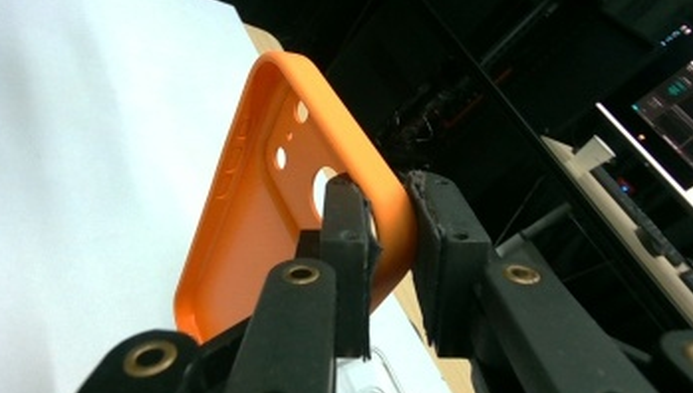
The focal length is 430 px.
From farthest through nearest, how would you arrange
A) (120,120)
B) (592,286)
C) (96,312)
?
1. (592,286)
2. (120,120)
3. (96,312)

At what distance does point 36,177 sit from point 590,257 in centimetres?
189.6

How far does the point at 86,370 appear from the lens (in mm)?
250

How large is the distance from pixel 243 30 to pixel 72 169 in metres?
0.387

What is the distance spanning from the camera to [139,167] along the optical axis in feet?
1.190

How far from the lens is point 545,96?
163.8 cm

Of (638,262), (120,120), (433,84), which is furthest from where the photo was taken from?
(433,84)

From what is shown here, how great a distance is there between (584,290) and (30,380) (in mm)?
1816

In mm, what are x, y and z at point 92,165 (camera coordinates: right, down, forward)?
(-198, -24, 334)

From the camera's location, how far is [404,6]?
151.2 cm

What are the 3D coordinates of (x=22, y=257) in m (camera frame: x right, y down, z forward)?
(-0.198, 0.037, 0.265)

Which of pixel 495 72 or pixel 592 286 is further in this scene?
pixel 495 72

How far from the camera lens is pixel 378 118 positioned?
1.737m

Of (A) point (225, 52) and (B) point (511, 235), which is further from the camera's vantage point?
(B) point (511, 235)

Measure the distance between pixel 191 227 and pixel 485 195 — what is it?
4.929ft

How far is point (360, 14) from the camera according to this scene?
156.3cm

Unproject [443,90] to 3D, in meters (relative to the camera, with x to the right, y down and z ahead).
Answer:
(0.458, -0.501, 2.009)

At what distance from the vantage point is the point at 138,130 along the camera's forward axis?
0.386 m

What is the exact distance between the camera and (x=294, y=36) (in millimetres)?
1599

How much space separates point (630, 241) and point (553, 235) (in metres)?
0.867

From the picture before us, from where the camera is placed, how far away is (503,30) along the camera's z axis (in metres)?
1.932

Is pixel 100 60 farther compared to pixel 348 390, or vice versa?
pixel 100 60

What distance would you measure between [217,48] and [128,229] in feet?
1.053
